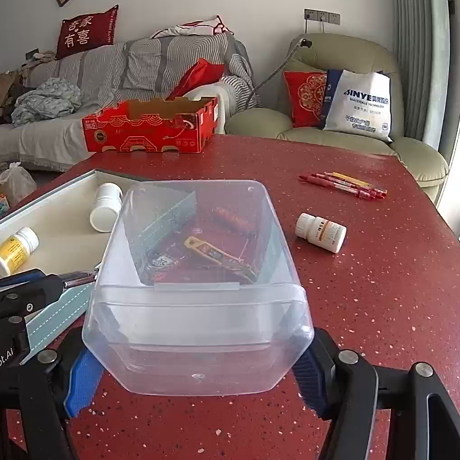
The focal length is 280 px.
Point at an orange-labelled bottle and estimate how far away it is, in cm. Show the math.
Position in the image: (321, 232)
Opposite edges: (314, 245), (325, 218)
Apparent size = √((325 - 314)² + (245 - 218)²) = 29 px
Actual size ≈ 3.3 cm
Depth = focal length × actual size / apparent size = 280 × 3.3 / 29 = 31.9 cm
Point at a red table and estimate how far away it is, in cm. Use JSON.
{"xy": [398, 303], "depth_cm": 22.5}
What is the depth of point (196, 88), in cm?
115.5
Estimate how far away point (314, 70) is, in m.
1.30
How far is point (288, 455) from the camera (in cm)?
13.0
